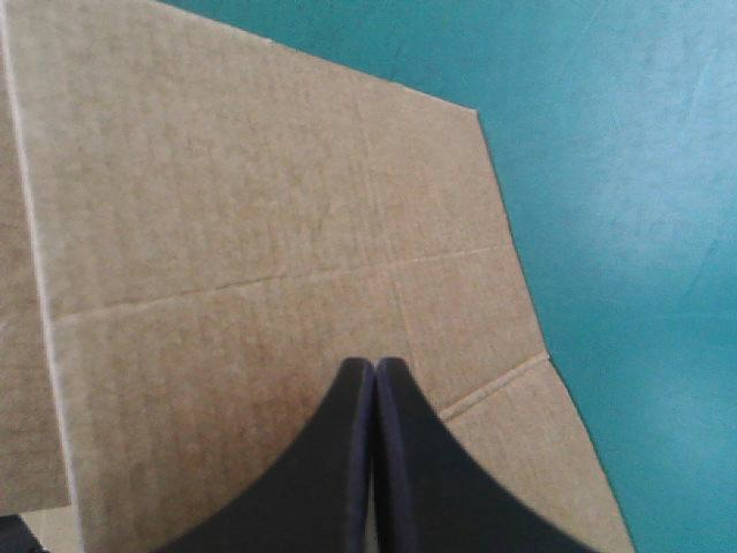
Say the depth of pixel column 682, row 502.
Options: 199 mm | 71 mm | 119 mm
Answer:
199 mm
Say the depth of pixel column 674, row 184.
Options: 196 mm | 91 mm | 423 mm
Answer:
196 mm
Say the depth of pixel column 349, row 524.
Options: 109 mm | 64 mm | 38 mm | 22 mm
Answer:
64 mm
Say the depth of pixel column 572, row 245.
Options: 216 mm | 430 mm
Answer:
216 mm
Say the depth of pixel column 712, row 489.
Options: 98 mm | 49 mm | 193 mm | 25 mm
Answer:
193 mm
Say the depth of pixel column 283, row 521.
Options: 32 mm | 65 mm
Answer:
65 mm
